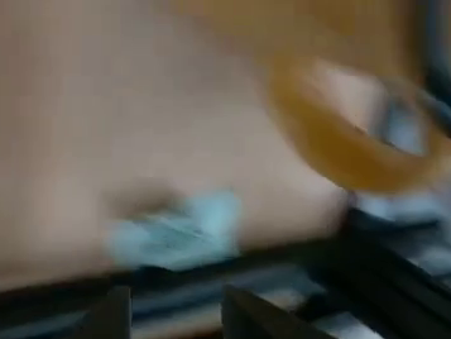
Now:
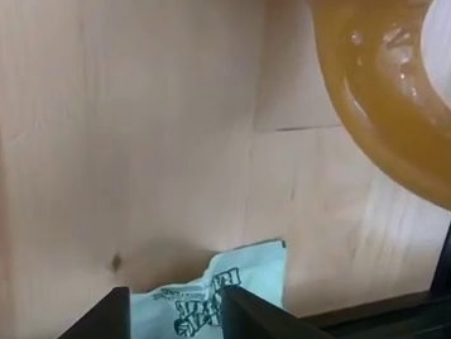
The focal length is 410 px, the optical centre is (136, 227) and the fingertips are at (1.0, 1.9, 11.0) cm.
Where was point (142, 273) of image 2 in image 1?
[124, 203]
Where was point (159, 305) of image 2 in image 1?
[139, 230]
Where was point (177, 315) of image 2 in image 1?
[152, 240]
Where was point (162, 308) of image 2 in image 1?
[141, 233]
